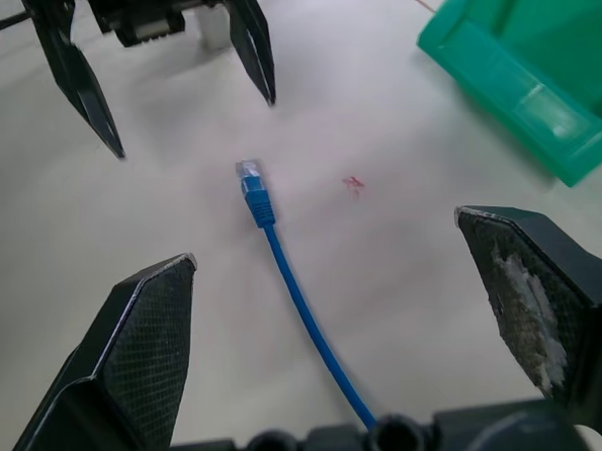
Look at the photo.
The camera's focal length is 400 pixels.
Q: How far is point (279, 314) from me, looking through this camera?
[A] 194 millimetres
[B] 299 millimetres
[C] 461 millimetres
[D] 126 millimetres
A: A
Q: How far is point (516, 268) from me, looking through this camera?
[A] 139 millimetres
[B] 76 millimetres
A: B
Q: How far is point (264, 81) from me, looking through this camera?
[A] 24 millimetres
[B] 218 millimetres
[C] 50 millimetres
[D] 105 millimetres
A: B
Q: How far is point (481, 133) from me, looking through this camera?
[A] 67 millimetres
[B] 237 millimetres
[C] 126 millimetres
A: B
